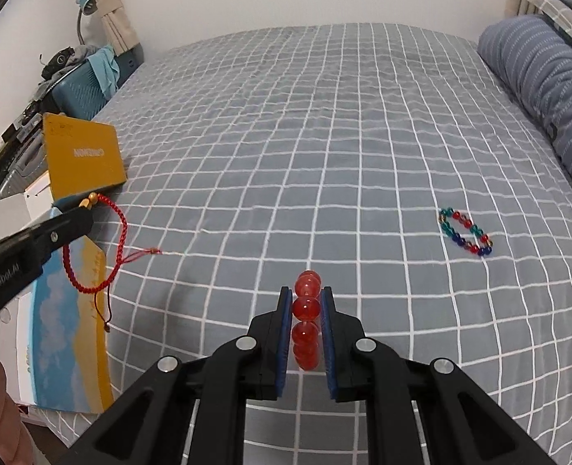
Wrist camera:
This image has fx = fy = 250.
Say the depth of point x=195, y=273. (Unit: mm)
266 millimetres
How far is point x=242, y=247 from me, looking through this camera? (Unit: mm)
277 millimetres
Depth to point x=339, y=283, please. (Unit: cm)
23.4 centimetres
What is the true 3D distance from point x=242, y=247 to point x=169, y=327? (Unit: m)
0.120 metres
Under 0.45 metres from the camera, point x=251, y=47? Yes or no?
no
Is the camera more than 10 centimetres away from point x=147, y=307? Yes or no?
yes
